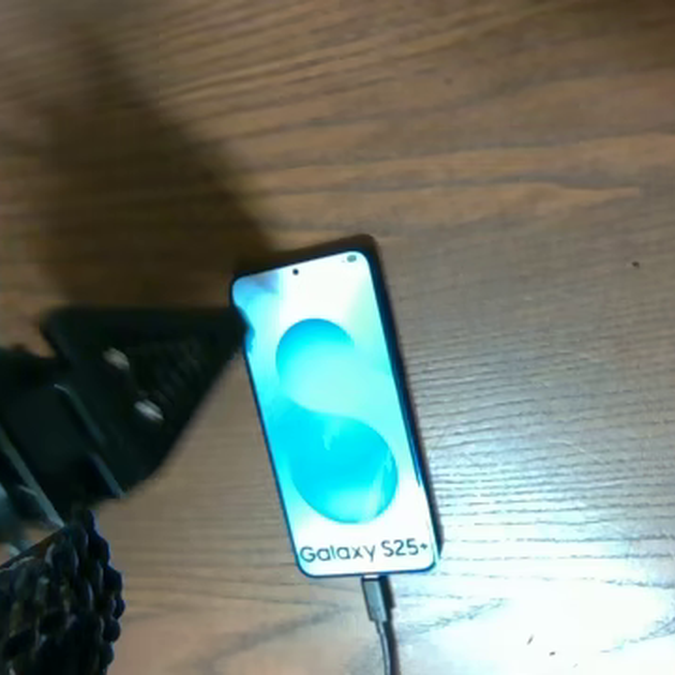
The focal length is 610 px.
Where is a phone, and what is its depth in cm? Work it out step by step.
Pixel: (321, 349)
Edges: (300, 255), (371, 573)
Size in pixels = √((371 − 300)² + (573 − 255)²) = 326 px
Real size ≈ 15.8 cm
Distance = focal length × real size / size in pixels = 610 × 15.8 / 326 = 29.6 cm
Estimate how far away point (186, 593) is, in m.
0.337
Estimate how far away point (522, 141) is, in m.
0.257
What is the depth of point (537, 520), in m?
0.281
